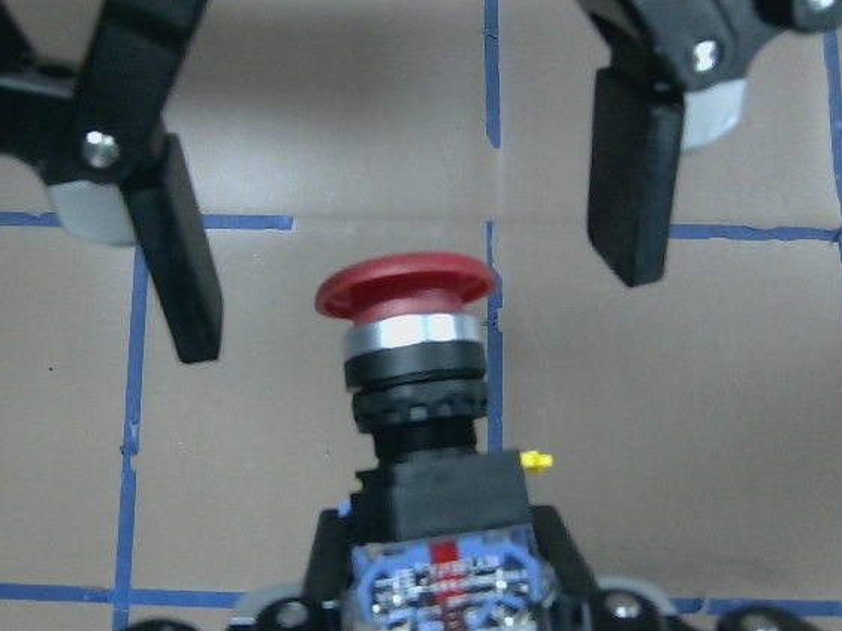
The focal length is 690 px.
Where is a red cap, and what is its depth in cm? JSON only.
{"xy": [421, 283], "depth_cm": 15.5}
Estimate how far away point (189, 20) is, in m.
0.101
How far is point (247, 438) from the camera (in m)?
0.455
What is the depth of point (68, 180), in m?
0.114
